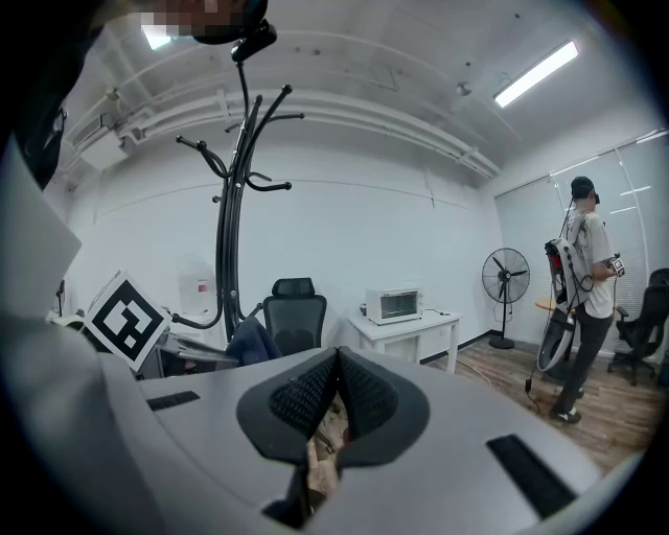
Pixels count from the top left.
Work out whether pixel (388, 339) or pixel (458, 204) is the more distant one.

pixel (458, 204)

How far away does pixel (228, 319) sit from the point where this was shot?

0.30 m

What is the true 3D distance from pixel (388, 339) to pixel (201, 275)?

1.62 m

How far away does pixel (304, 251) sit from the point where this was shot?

1.57 m

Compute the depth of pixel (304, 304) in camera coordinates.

1.32 m

